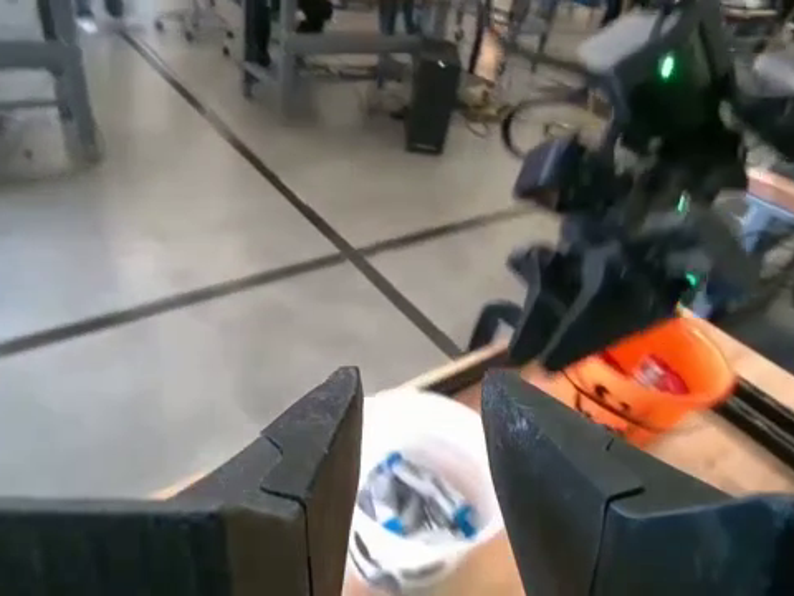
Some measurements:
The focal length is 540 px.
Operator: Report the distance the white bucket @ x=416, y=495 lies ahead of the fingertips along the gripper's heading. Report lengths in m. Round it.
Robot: 0.30 meters
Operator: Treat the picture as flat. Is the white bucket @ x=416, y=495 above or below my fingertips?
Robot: below
